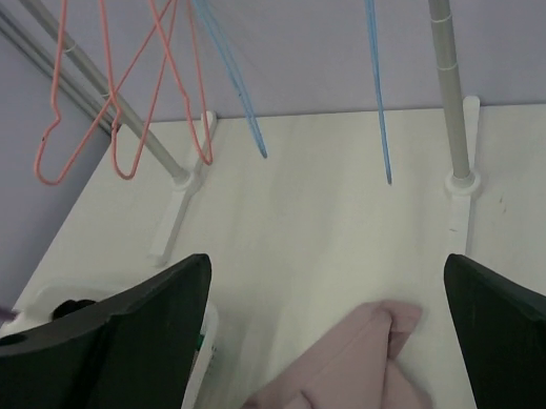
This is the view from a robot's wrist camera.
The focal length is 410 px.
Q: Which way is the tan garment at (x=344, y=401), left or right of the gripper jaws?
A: Right.
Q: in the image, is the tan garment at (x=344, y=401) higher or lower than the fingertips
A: Lower.
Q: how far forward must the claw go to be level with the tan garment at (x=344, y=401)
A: 68 mm.
